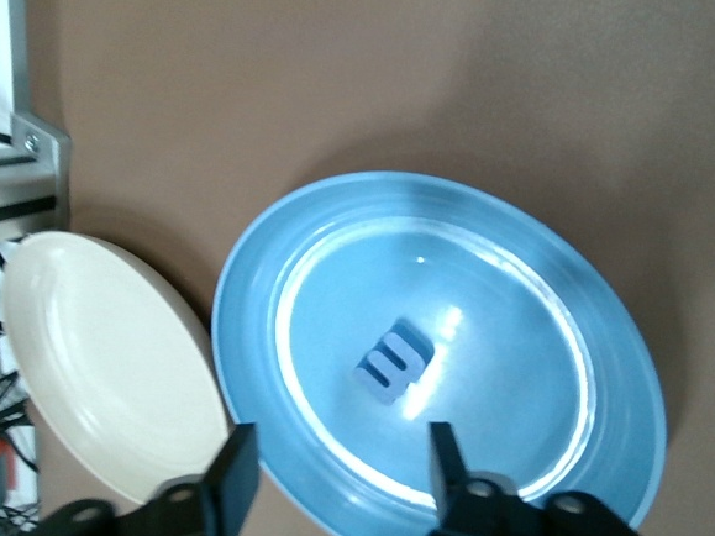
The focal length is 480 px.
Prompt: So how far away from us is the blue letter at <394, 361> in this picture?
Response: roughly 208 mm

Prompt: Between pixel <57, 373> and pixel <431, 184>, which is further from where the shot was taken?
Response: pixel <57, 373>

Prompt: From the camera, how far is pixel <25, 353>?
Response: roughly 340 mm

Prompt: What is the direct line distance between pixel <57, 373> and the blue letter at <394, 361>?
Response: roughly 273 mm

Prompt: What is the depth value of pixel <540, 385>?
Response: roughly 191 mm

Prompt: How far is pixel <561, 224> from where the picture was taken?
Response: roughly 174 mm

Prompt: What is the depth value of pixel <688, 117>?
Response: roughly 146 mm

